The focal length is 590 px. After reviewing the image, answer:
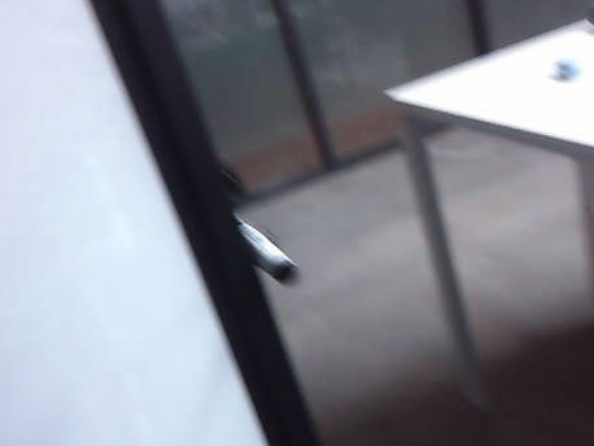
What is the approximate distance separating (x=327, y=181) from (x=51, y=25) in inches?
120.68

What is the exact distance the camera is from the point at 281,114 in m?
3.082

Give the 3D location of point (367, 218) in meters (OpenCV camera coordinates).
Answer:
(0.324, -0.021, 2.711)

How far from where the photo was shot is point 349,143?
127.81 inches

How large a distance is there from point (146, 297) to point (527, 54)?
3.531ft

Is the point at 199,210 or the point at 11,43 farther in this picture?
the point at 199,210

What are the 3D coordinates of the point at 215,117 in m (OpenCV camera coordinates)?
(-0.401, -0.521, 2.988)

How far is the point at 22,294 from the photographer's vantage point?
14.63 inches

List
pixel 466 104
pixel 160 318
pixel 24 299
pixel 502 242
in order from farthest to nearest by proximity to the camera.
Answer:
pixel 502 242 → pixel 466 104 → pixel 160 318 → pixel 24 299

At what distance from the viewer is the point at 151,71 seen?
1.162 ft

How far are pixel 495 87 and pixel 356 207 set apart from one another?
181.4 centimetres

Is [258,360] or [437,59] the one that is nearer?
[258,360]

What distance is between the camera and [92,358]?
39.5 cm

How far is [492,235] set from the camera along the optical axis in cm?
222.3

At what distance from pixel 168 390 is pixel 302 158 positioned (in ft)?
9.217

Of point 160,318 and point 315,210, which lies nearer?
point 160,318

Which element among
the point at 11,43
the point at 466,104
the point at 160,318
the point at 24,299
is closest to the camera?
the point at 11,43

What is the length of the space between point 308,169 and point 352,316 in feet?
4.465

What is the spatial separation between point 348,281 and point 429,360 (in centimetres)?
60.3

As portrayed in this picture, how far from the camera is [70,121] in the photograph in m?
0.358

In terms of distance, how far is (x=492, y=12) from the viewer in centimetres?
303.4

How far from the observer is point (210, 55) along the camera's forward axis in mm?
2900

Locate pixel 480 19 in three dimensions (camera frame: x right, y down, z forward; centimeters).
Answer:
(92.6, -102.7, 302.2)
